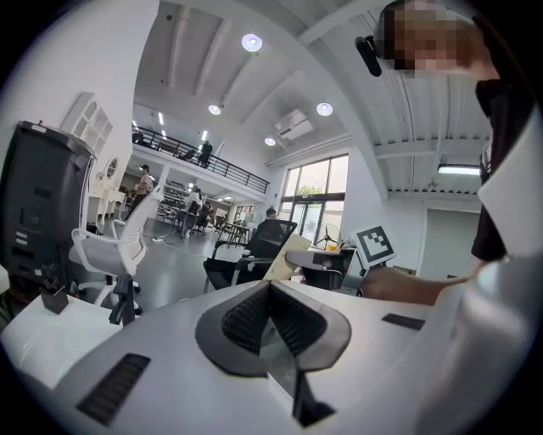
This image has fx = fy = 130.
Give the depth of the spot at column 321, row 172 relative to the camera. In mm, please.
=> Estimated at 4883 millimeters.
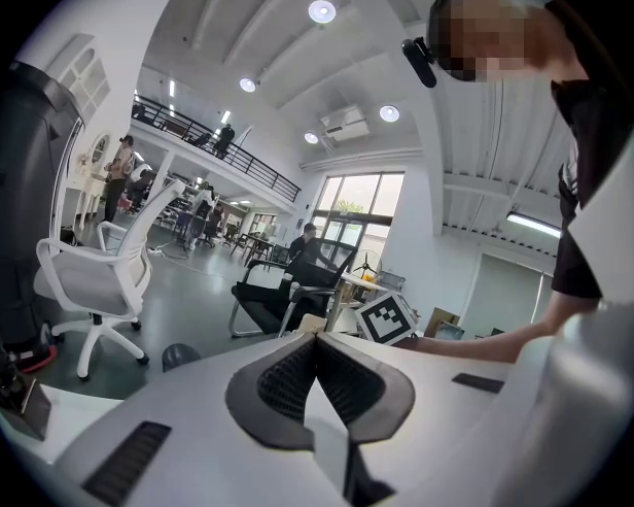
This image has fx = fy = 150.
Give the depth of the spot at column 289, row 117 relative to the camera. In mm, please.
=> Estimated at 4733 millimeters.
